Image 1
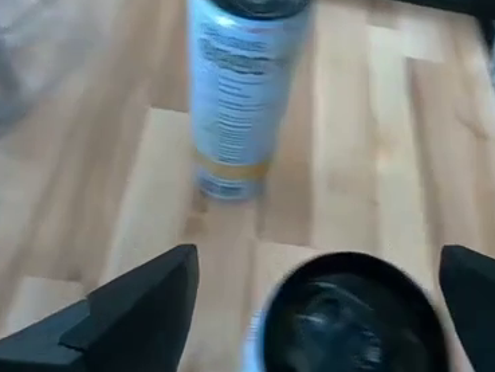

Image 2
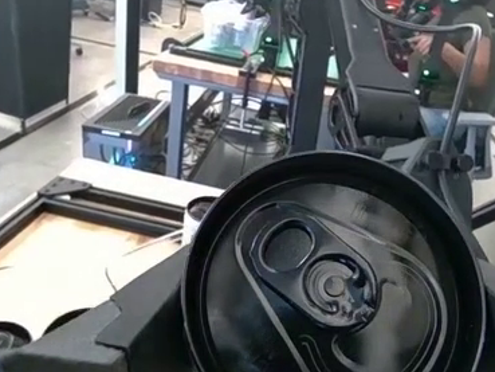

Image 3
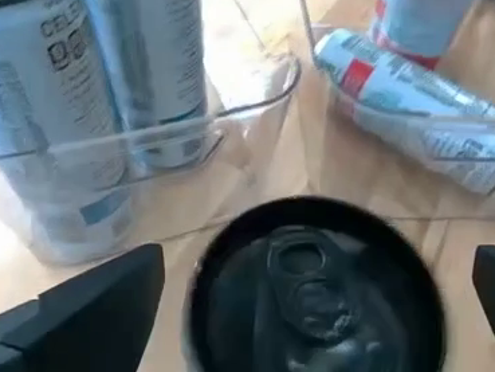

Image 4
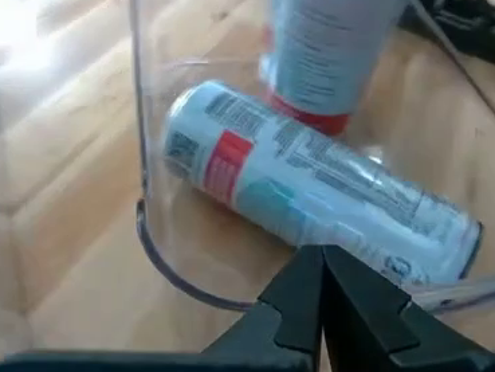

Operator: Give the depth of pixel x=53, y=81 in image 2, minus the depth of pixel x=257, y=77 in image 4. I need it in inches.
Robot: 108.1
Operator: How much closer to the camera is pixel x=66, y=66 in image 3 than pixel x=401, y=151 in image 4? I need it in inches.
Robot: 4.5
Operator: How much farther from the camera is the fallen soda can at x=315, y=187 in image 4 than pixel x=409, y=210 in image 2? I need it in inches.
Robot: 4.2
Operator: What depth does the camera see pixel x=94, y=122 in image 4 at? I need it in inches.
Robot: 10.7
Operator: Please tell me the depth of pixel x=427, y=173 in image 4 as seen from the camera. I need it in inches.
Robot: 10.8
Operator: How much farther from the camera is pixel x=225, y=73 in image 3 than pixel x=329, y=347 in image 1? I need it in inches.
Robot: 10.4
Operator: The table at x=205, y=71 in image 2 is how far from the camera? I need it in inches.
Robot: 63.9
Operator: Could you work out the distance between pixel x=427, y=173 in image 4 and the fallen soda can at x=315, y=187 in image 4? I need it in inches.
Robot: 4.7
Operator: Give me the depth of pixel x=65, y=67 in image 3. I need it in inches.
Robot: 6.7
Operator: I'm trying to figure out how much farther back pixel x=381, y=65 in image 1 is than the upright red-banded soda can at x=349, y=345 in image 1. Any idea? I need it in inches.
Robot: 11.5
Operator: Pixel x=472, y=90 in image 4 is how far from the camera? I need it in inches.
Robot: 13.2
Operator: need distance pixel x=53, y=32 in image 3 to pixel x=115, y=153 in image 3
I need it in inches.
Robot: 2.8
